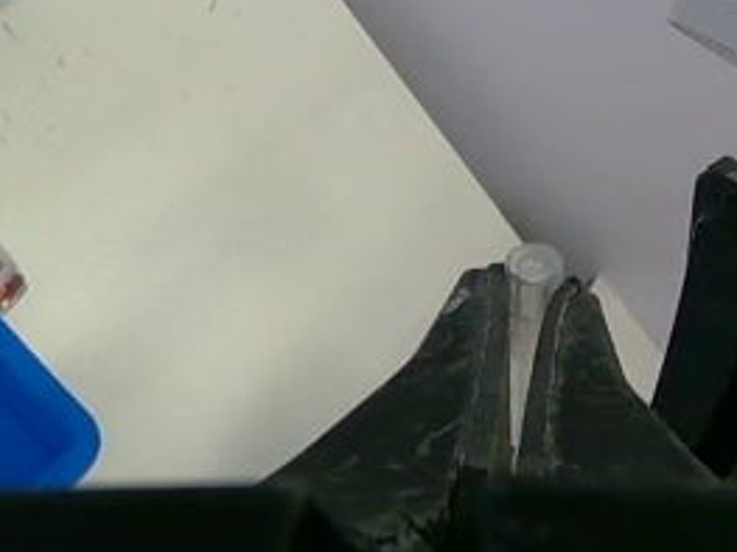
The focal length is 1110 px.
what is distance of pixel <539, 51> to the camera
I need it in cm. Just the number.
81.3
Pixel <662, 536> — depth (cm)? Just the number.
3.3
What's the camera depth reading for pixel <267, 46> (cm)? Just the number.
72.6
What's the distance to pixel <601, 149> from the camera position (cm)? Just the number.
83.5
